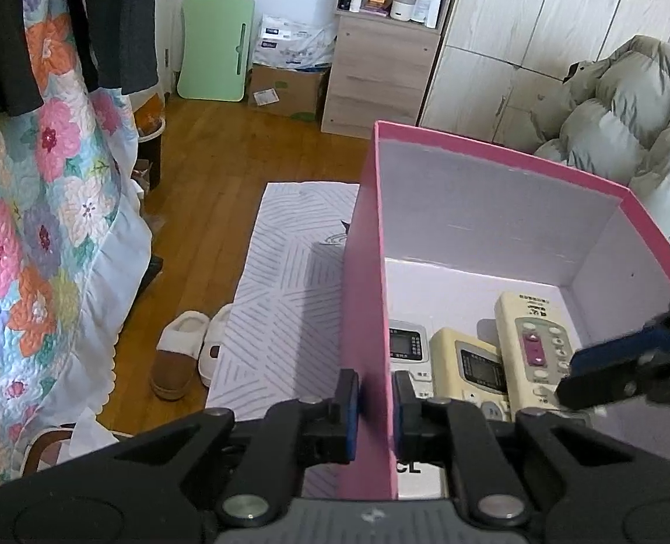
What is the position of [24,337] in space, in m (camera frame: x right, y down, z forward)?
(-0.558, 0.112, 0.625)

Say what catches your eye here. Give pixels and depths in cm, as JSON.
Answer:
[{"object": "pink box", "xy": [482, 211], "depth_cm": 30.3}]

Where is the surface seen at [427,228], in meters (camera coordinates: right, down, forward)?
(0.068, -0.033, 0.317)

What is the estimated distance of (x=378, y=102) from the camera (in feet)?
6.461

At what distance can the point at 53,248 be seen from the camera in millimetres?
778

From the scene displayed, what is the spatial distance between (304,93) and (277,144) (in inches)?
13.27

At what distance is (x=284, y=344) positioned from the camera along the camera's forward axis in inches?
10.00

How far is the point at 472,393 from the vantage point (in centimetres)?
22.4

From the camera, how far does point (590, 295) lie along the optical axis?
1.033 ft

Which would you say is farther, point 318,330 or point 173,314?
point 173,314

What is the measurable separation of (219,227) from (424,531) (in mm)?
1483

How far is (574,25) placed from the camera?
1.565 metres

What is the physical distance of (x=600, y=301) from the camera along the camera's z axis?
301mm

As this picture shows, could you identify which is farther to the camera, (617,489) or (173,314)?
(173,314)

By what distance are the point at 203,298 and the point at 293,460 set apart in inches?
47.59

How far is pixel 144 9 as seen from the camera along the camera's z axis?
0.589 metres

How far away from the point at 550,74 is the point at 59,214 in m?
2.057

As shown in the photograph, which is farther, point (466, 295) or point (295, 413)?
point (466, 295)
